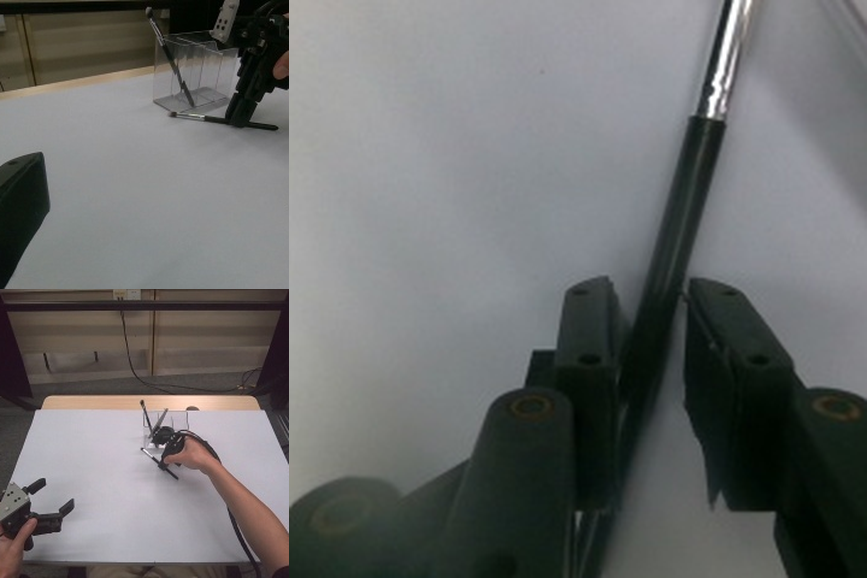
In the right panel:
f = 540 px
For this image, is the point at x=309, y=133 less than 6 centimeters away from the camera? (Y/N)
N.
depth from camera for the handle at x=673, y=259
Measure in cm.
10.4 centimeters.
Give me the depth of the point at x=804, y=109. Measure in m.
0.101 meters.
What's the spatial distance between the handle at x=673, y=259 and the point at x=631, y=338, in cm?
1.9 centimeters.
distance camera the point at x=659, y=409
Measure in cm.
10.9 centimeters.
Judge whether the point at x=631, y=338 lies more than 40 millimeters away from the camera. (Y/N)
Y.
